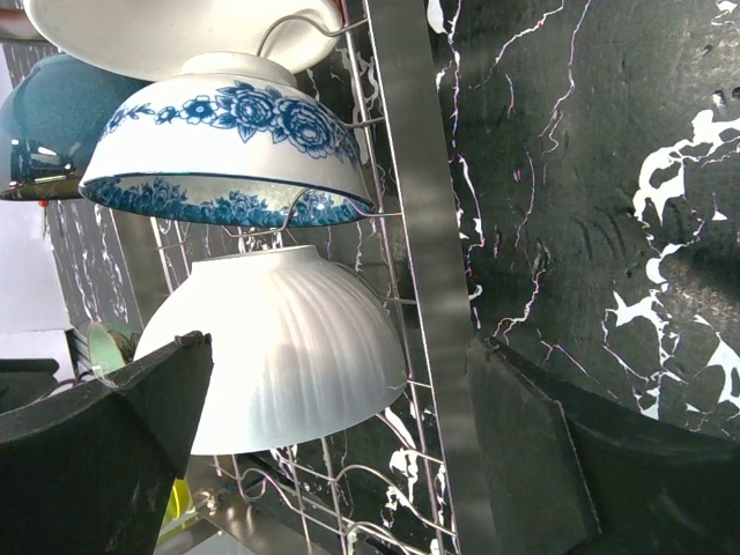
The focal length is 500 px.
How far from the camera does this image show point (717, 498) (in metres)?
0.050

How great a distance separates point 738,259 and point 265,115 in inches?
6.68

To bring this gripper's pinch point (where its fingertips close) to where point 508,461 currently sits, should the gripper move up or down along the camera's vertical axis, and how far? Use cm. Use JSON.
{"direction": "down", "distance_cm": 2.1}

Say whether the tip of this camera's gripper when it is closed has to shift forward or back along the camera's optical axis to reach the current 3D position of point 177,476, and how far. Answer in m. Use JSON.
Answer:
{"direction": "back", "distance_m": 0.027}

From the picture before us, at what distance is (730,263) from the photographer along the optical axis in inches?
6.92

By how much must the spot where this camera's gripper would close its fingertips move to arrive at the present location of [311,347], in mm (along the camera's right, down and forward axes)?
(-11, 6, 32)

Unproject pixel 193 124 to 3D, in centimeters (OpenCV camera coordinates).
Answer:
(-5.7, -5.0, 16.1)

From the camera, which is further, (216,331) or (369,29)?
(369,29)

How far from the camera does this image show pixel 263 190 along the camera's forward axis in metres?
0.264

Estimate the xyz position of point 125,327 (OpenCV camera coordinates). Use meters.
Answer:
(-0.314, 0.064, 0.633)

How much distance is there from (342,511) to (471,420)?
17.1cm

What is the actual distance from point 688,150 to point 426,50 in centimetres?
12.3

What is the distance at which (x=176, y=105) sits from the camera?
0.164 meters

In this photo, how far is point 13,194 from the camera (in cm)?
25.8

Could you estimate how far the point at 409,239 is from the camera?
0.269 metres

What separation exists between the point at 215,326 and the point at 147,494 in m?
0.082

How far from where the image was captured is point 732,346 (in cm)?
18.2

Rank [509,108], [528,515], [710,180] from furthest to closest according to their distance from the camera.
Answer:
[509,108] → [710,180] → [528,515]

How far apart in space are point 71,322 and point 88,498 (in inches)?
34.37

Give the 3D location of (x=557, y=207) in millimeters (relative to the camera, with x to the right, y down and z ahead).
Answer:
(79, -30, 213)

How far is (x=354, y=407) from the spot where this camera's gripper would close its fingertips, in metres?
0.046

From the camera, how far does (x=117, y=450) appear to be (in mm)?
91

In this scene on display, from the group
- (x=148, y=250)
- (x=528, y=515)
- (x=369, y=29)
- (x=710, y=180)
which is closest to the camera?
(x=528, y=515)

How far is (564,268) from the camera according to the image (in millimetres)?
218

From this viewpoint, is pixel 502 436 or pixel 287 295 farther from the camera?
pixel 287 295

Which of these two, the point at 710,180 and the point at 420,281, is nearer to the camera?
the point at 710,180

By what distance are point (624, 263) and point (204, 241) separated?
342mm
